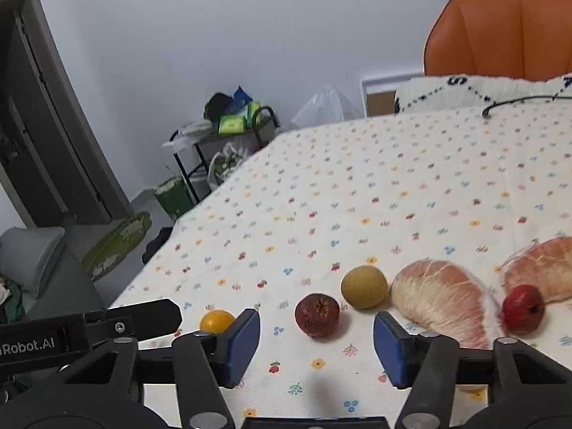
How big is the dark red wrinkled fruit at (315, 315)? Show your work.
Physical size ≈ 2.6 cm
Endpoints: (294, 315), (339, 315)
Apparent size = 339 - 294 = 45 px
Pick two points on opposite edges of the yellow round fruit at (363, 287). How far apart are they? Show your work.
Physical size ≈ 2.7 cm
Endpoints: (344, 297), (384, 277)
Apparent size = √((384 - 344)² + (297 - 277)²) = 45 px
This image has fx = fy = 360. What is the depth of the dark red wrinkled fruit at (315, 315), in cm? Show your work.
Depth = focal length × physical size / apparent size = 360 × 2.6 / 45 = 20.8 cm
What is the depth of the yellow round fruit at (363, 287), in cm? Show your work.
Depth = focal length × physical size / apparent size = 360 × 2.7 / 45 = 21.6 cm
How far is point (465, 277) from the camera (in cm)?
18.7
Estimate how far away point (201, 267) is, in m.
0.311
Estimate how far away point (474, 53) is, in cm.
75.7
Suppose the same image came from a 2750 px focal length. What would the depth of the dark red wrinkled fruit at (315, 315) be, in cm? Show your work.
Depth = focal length × physical size / apparent size = 2750 × 2.6 / 45 = 158.9 cm
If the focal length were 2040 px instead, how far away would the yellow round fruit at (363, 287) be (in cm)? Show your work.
Depth = focal length × physical size / apparent size = 2040 × 2.7 / 45 = 122.4 cm
